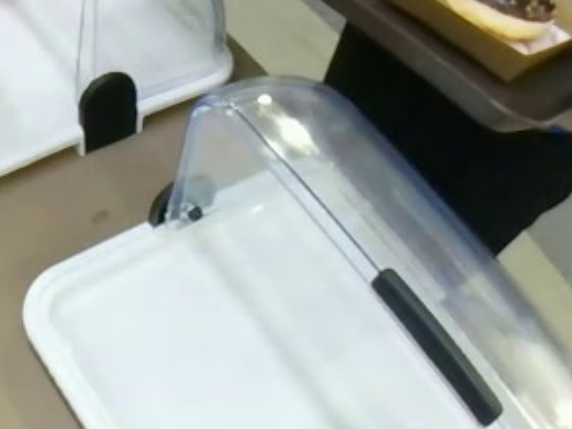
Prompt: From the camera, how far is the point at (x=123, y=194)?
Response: 59.2 centimeters

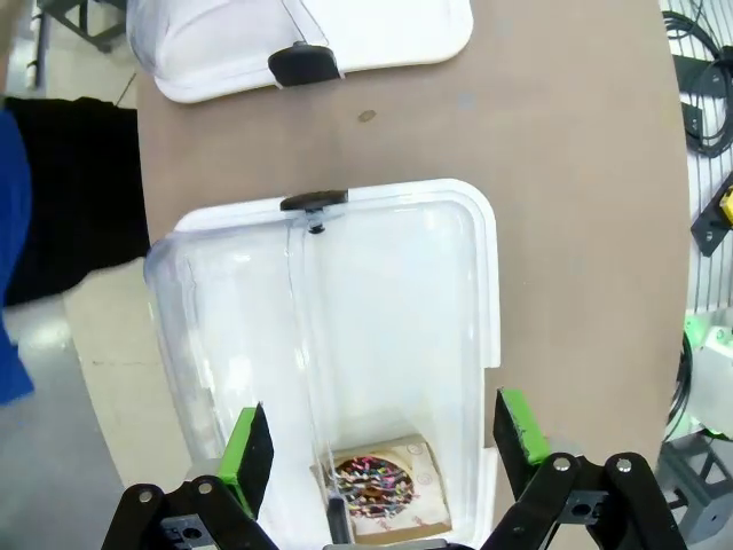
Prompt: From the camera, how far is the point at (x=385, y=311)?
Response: 39.4 centimeters

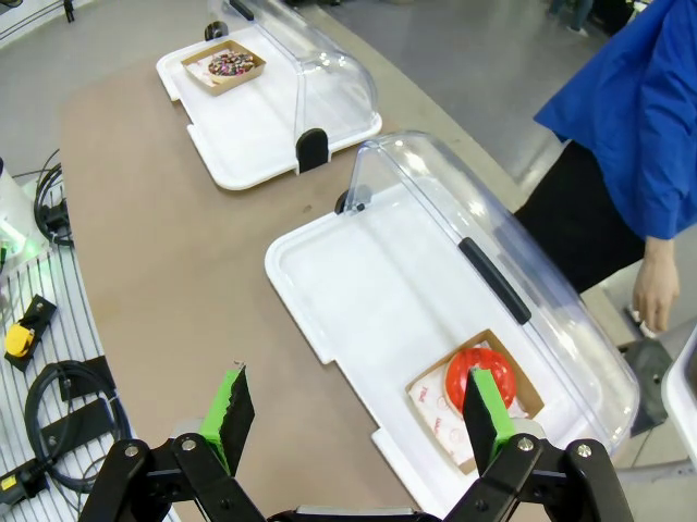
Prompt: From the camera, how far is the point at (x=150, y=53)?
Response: 206.4 centimeters

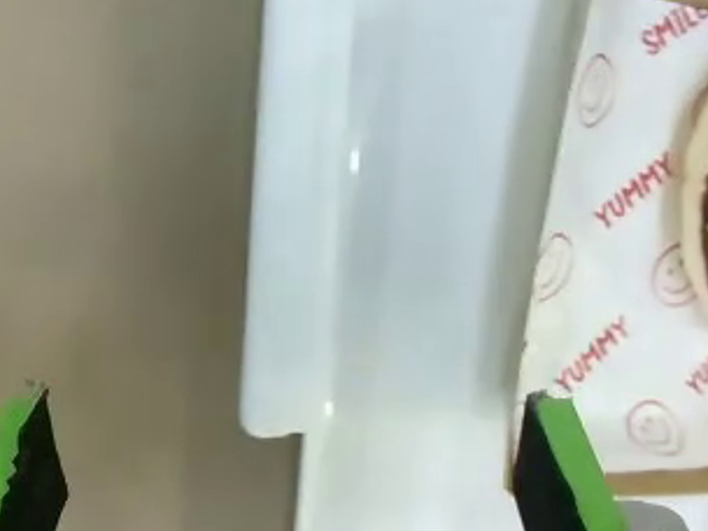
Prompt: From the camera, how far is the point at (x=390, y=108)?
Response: 19.4 centimeters

